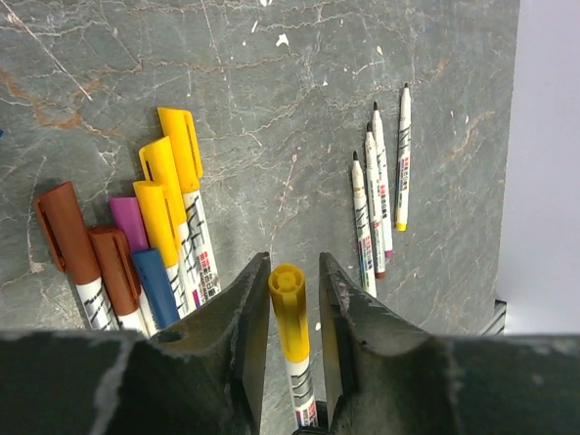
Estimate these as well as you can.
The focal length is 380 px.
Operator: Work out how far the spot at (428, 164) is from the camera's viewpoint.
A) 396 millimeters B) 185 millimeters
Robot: A
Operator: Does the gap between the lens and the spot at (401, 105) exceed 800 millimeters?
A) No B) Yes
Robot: A
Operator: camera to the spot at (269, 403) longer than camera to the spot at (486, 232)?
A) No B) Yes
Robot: A
